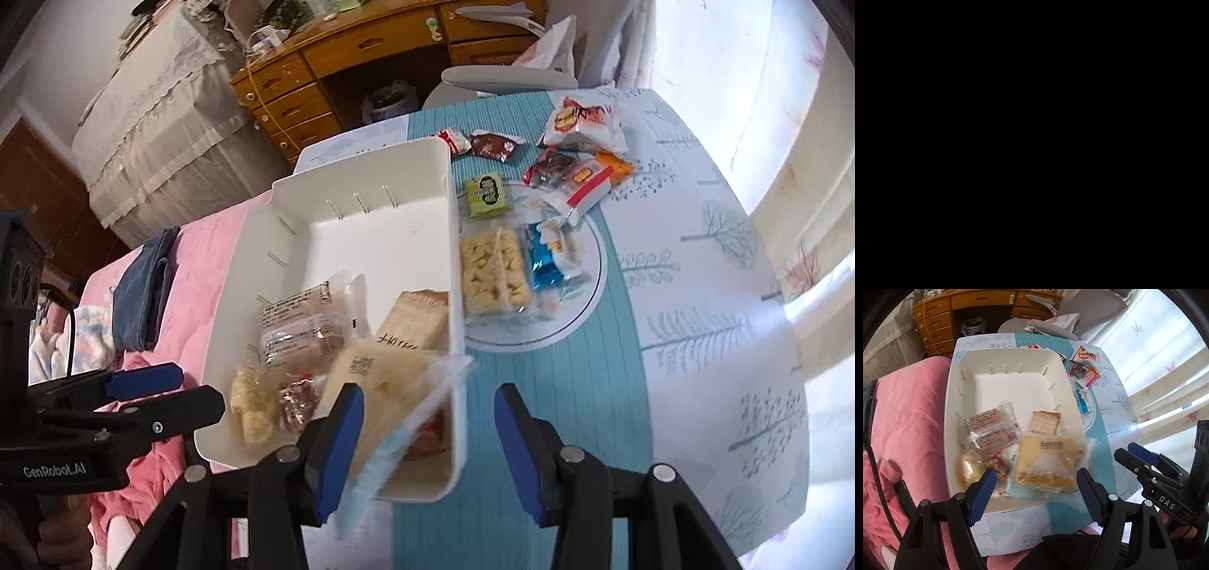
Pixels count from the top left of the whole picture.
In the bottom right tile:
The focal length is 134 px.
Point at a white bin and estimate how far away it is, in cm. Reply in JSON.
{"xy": [1012, 351], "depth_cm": 26.1}
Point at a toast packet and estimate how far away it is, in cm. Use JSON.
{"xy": [1044, 423], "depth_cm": 29.7}
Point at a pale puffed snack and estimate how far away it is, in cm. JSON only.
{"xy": [969, 468], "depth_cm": 19.3}
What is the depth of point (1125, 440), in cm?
39.1
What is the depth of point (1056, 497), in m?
0.200
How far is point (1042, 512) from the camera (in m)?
0.268
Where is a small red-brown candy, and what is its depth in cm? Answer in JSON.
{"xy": [998, 466], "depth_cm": 24.1}
